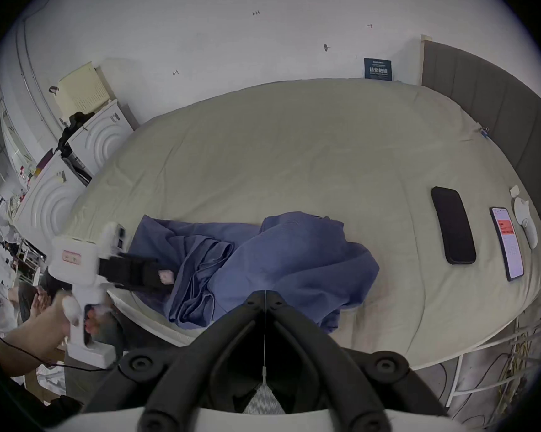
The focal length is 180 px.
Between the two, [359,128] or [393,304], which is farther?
[359,128]

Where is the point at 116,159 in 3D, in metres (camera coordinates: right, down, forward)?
(-0.894, -0.329, 0.748)

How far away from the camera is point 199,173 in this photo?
41.1 centimetres

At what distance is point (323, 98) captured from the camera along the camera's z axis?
21.76 inches

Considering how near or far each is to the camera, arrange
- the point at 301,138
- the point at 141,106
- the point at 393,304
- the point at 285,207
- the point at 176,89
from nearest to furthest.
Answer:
1. the point at 393,304
2. the point at 285,207
3. the point at 301,138
4. the point at 176,89
5. the point at 141,106

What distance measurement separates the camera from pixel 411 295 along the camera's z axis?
0.172m

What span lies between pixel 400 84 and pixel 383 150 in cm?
79.5

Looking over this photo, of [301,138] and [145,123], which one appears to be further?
[145,123]

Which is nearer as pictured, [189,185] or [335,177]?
[335,177]

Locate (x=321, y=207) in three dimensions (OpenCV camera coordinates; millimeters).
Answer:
(83, -13, 282)

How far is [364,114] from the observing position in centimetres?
43.0

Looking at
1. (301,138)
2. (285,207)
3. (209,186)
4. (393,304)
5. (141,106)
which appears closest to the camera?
(393,304)

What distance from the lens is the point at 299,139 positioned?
402 mm

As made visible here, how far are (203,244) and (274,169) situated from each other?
203mm

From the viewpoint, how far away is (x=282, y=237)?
0.181 meters

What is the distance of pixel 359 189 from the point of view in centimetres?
28.6

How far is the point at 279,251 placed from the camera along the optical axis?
6.94 inches

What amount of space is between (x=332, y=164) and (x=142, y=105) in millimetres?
1635

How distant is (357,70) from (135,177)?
1251mm

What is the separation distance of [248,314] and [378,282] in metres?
0.199

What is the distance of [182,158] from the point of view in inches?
18.83

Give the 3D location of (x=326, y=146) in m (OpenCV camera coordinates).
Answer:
(0.126, -0.154, 0.366)

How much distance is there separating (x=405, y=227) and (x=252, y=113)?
57.9 cm
